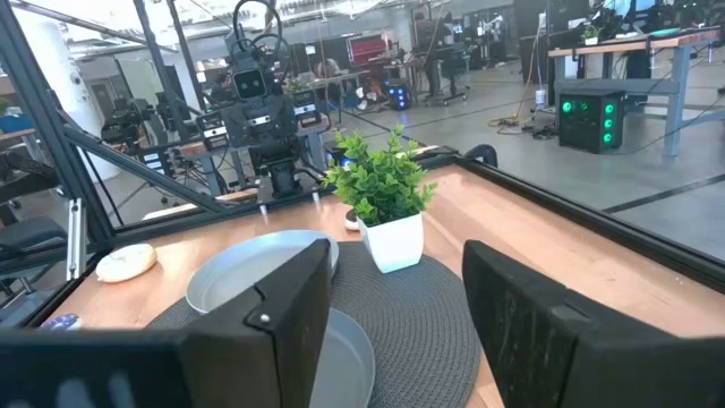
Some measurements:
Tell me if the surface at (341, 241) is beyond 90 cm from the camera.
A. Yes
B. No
B
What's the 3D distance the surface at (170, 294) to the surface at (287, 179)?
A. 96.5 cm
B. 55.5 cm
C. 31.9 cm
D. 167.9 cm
C
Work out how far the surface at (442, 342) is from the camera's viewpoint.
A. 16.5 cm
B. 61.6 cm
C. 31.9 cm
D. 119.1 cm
C
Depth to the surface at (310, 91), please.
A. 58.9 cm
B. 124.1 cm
A
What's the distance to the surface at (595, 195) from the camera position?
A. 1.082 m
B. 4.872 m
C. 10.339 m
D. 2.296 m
D
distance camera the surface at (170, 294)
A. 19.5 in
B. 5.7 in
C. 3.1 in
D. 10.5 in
A
